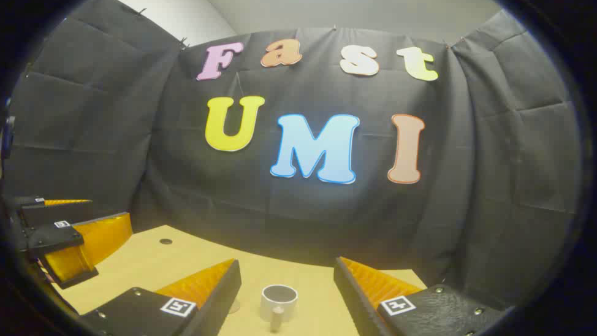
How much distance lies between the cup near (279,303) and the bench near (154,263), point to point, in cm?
42.0
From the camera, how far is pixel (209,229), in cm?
81.6
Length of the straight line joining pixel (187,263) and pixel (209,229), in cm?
34.6
